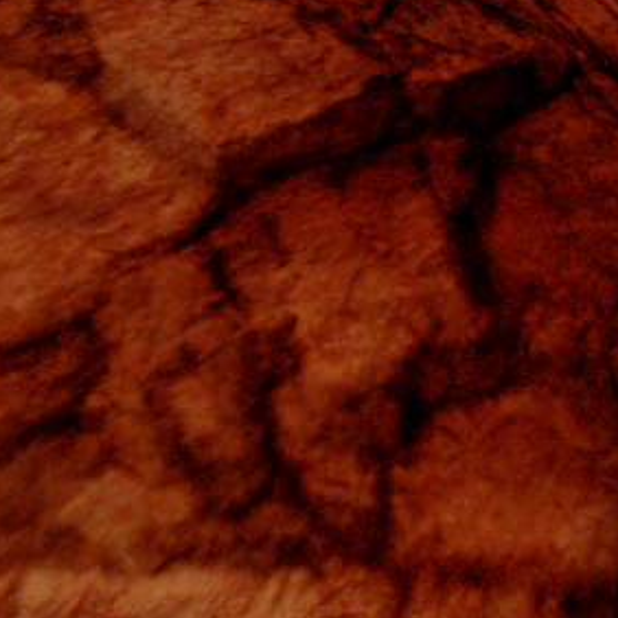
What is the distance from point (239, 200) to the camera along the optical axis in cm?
254

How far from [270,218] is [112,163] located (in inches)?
24.7

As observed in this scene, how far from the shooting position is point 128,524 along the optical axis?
6.84 feet

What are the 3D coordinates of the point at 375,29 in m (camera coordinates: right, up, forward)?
(0.31, 1.32, 3.10)

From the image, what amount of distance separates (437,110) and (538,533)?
1684 millimetres

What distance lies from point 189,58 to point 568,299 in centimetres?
183

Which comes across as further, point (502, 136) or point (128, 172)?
point (502, 136)

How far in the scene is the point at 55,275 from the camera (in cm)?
245

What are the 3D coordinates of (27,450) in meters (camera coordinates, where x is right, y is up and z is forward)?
(-0.76, -0.36, 2.19)

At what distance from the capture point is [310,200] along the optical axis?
256 cm

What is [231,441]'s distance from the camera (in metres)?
2.17

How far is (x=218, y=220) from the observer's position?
2.51m

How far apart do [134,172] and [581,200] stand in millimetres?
1780

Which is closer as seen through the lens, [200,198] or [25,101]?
[200,198]

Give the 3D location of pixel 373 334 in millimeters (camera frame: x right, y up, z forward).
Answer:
(221, -62, 2314)

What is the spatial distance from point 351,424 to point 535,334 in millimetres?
725

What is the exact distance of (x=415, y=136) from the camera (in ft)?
9.05

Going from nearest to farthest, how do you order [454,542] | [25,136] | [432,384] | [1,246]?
[454,542] < [432,384] < [1,246] < [25,136]

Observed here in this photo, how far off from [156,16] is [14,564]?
217cm

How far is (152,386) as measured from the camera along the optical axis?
226cm

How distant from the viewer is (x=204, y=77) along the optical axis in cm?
286

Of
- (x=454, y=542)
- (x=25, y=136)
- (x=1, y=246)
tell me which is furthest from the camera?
(x=25, y=136)
